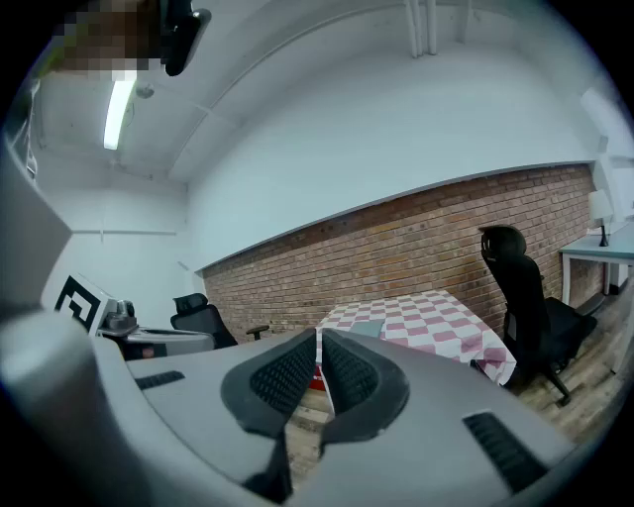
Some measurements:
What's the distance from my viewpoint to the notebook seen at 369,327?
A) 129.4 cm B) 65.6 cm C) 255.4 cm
B) 65.6 cm
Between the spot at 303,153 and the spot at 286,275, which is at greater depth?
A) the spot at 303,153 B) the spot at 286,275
B) the spot at 286,275
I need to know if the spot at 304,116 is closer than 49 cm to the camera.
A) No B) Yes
A) No
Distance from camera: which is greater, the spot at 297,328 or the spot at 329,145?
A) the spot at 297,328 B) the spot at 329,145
A) the spot at 297,328
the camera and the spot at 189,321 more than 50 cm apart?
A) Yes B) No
A) Yes
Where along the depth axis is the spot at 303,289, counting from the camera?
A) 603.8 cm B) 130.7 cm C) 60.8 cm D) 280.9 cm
B) 130.7 cm
